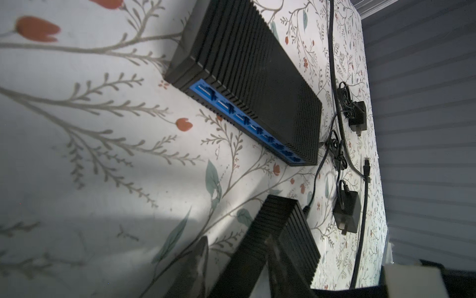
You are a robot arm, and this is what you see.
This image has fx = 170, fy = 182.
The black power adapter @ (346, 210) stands 2.5 centimetres high.
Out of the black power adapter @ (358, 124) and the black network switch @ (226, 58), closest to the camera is the black network switch.
